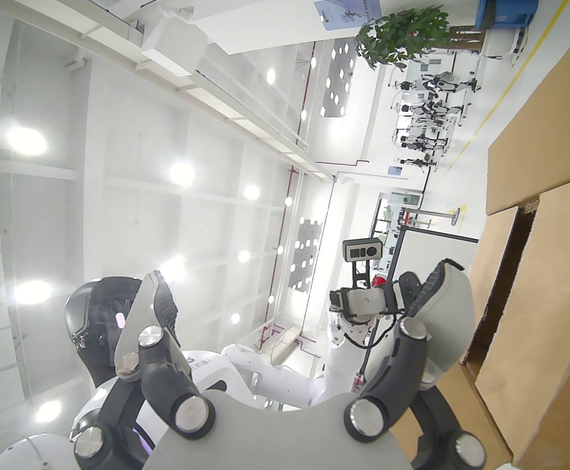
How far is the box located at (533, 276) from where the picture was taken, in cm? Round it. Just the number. 23
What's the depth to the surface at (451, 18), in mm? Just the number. 2760
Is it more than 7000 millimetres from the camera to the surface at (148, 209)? No.
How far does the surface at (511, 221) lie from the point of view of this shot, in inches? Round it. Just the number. 12
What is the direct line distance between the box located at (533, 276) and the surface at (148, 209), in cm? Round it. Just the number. 579
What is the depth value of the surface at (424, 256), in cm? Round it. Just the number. 92
